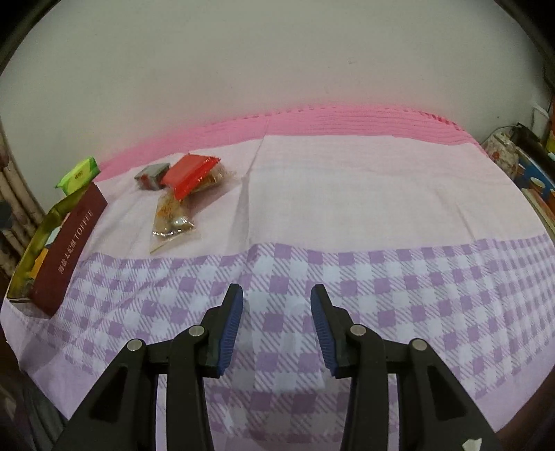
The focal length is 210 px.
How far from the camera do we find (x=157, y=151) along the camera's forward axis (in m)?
0.406

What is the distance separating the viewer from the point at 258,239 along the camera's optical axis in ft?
0.586

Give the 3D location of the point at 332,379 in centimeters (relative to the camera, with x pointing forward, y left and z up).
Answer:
(10.3, -3.4, -8.6)

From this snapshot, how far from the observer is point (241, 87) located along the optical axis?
0.396 metres

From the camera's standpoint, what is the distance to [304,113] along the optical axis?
409mm

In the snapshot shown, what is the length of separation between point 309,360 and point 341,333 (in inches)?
2.08

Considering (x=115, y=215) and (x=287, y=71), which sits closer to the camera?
(x=115, y=215)

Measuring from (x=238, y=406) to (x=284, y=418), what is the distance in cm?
2.9

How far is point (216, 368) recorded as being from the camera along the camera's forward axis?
0.205ft

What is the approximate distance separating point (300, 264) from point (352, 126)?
0.319 m

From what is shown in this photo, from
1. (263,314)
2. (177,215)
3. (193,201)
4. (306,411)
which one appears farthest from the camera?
(193,201)

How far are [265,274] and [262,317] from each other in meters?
0.033

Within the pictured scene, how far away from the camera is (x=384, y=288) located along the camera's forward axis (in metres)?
0.139

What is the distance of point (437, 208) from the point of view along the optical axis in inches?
7.22

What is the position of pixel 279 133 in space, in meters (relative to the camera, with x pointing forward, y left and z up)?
(0.347, -0.006, 0.179)

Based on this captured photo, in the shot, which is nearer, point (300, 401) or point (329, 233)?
point (300, 401)

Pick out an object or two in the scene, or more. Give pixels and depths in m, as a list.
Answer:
- desk (382, 208): 0.193 m

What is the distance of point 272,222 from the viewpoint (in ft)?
0.627
